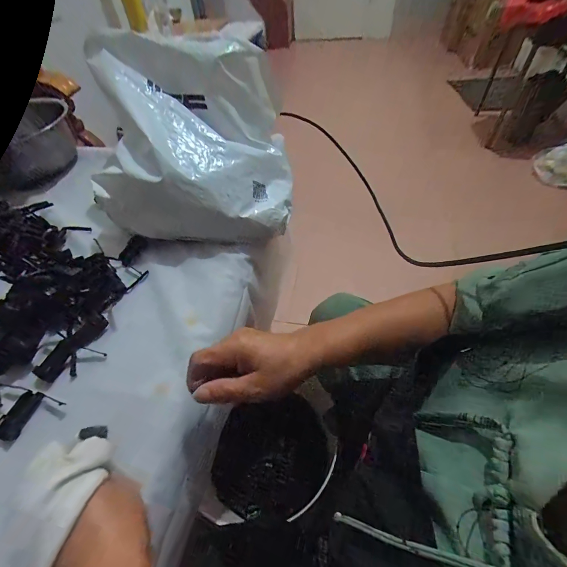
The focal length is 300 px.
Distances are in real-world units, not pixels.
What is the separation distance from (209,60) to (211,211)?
22.3 cm

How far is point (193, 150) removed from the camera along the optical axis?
416 millimetres

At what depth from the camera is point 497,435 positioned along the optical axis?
19.3 cm

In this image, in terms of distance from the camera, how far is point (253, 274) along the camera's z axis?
45.4 cm

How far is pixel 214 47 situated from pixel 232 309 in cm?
38.8

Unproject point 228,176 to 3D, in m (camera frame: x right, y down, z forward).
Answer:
(-0.077, -0.151, 0.424)

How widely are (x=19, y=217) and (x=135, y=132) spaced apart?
0.860ft

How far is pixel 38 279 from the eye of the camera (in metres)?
0.374

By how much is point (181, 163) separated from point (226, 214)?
87mm

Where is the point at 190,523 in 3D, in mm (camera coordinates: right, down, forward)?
(-82, 212, 266)

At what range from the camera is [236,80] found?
45.7 centimetres

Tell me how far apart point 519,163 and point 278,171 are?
1.448 meters

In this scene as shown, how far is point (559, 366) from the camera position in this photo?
0.185m

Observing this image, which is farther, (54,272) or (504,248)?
(504,248)

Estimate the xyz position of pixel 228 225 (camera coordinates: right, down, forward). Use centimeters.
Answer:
(-8.0, -8.3, 43.3)

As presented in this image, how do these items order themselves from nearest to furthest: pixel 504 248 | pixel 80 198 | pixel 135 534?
pixel 135 534, pixel 80 198, pixel 504 248

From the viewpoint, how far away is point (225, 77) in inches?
17.53

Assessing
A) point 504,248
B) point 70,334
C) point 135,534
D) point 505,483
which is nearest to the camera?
point 505,483

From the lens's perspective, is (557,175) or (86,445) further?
(557,175)

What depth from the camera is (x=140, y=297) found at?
0.402 metres

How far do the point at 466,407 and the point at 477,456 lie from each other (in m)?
0.032

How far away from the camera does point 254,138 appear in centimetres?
48.2

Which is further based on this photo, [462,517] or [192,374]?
[192,374]
